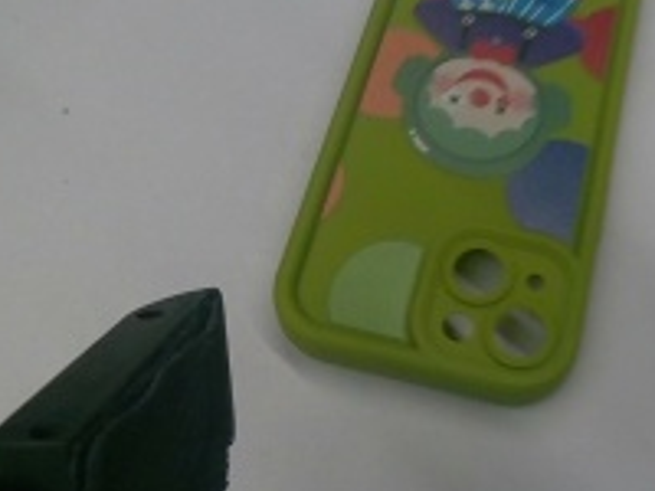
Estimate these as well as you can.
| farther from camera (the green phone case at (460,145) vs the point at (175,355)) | green phone case at (460,145) |
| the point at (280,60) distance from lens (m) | 0.215 |
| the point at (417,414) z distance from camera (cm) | 16.8 |
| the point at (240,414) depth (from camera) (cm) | 17.4 |
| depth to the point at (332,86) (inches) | 8.2 |
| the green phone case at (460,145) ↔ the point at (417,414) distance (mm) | 69 |
